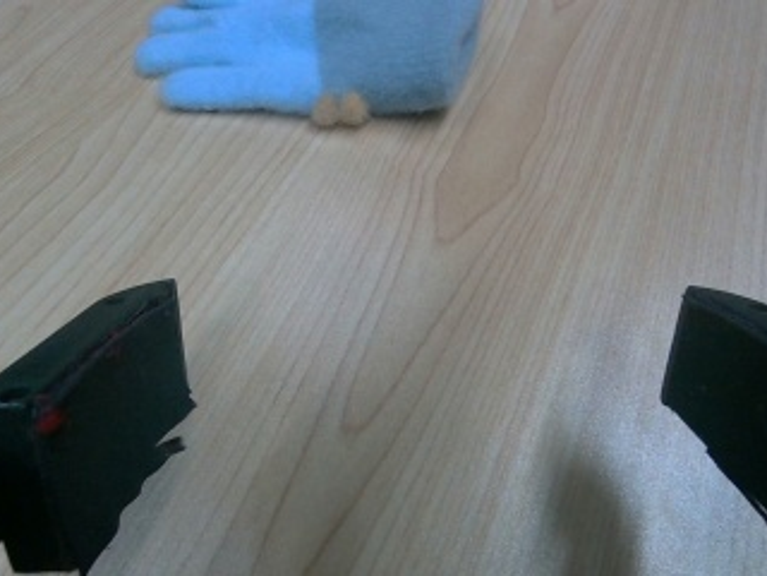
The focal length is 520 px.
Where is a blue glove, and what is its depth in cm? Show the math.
Location: (248, 54)
Opposite edges: (137, 57), (470, 57)
Span in pixels = 470 - 137 = 333 px
Real span: about 12.5 cm
Depth = focal length * real span / span in pixels = 520 * 12.5 / 333 = 19.5 cm
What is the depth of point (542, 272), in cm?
13.8
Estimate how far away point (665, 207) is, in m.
0.147
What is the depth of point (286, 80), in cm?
17.5
